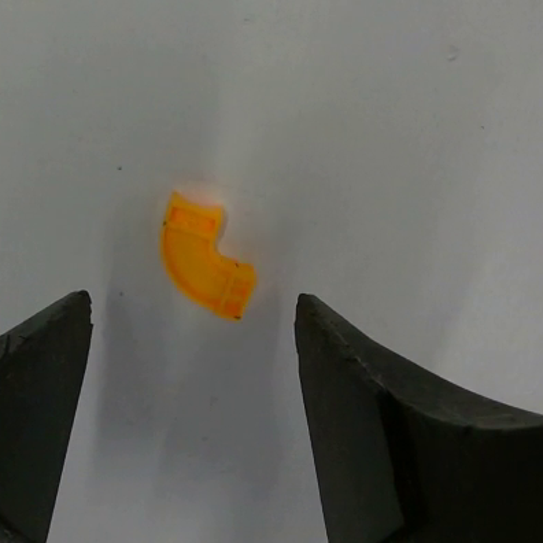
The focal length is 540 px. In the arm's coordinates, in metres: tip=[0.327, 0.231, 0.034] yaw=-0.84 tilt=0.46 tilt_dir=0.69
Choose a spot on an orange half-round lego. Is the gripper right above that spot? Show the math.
Orange half-round lego: at (218, 281)
Spot straight below the gripper: (191, 277)
Gap right in the picture ~ 0.009 m
Gap up in the picture ~ -0.001 m
Picture right, in the arm's axes = (cos(yaw), sin(yaw)) = (cos(-0.84), sin(-0.84)) = (0.667, -0.745)
Picture up, in the arm's axes = (-sin(yaw), cos(yaw)) = (0.745, 0.667)
Move = gap right * picture right + gap up * picture up = 0.009 * (0.667, -0.745) + (-0.001) * (0.745, 0.667) = (0.005, -0.007) m
Target = tip + move = (0.327, 0.231) + (0.005, -0.007) = (0.332, 0.224) m
Distance to move = sqrt(0.005**2 + (-0.007)**2) = 0.009 m
Lined up (within 0.02 m)? 0.009 < 0.02, so yes
